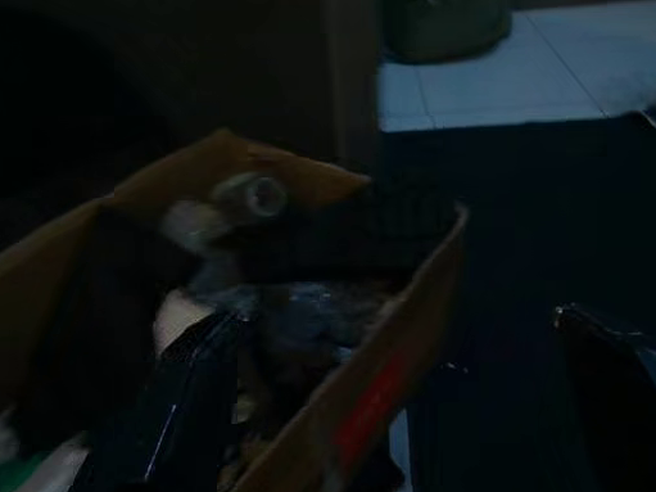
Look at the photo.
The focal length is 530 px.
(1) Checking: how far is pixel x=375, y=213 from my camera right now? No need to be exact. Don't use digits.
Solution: forty-eight centimetres
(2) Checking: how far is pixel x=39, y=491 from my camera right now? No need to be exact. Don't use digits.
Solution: thirty-three centimetres
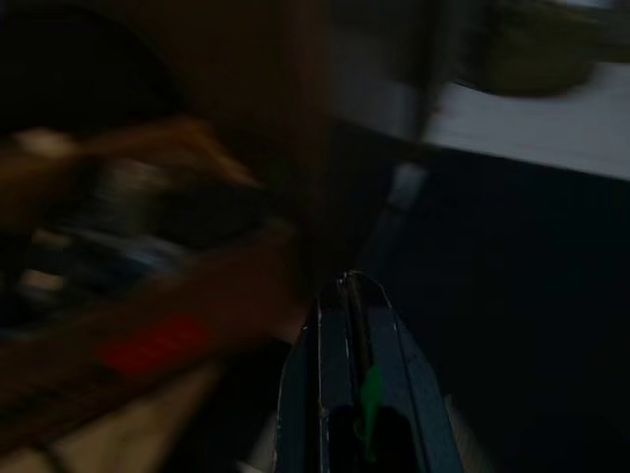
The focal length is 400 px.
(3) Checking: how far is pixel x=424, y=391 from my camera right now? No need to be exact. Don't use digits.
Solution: seven centimetres
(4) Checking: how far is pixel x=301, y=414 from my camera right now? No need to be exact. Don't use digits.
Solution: seven centimetres
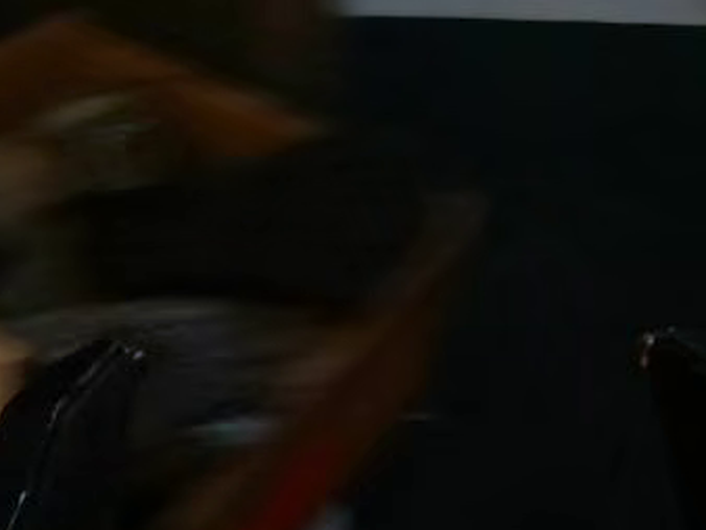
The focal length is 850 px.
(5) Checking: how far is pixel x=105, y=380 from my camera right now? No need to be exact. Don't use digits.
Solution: ten centimetres
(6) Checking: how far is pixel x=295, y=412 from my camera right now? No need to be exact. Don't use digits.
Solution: forty centimetres
